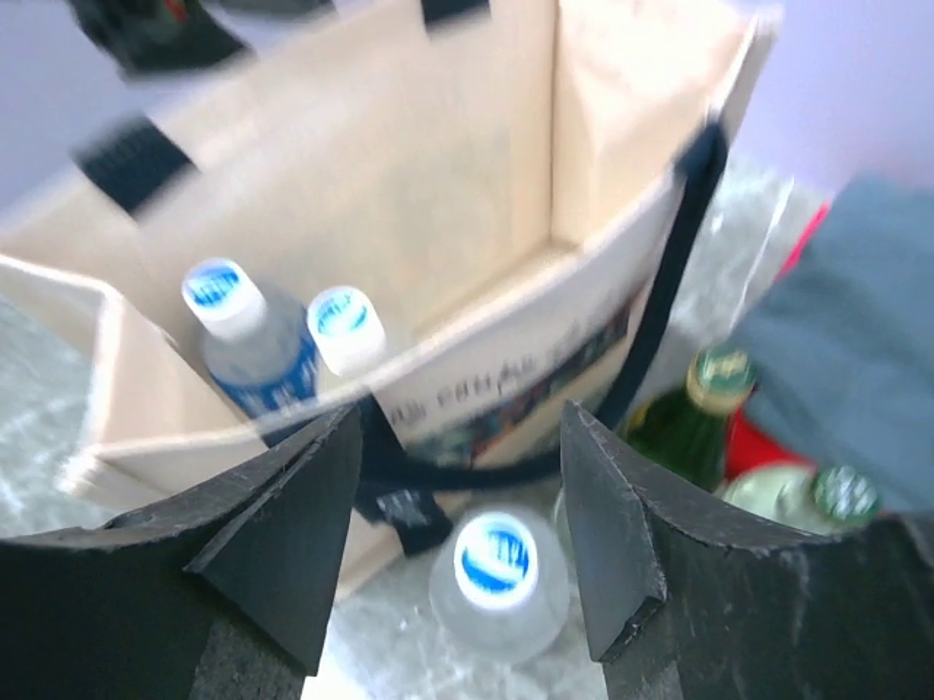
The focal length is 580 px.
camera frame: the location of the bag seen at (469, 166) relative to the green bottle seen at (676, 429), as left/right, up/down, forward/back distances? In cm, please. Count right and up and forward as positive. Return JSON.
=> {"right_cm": -10.9, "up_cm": 16.7, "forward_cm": 9.9}
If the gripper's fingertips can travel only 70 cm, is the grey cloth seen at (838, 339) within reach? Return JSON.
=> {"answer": true}
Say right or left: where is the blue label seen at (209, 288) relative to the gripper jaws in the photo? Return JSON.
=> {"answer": "left"}
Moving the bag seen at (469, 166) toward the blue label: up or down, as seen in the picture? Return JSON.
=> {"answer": "down"}
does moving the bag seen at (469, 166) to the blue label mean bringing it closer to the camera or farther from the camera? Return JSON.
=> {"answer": "closer"}
